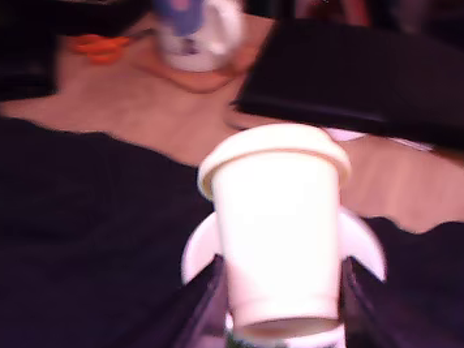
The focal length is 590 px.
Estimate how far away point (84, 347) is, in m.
0.292
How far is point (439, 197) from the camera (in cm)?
39.8
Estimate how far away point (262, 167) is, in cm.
12.1
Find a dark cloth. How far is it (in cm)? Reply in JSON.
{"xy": [7, 245], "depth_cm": 33.5}
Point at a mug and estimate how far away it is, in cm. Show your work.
Position in the image: (185, 26)
Opposite edges: (155, 11), (241, 11)
Size in pixels = 241 - 155 = 86 px
Actual size ≈ 7.1 cm
Distance = focal length × actual size / size in pixels = 590 × 7.1 / 86 = 48.7 cm
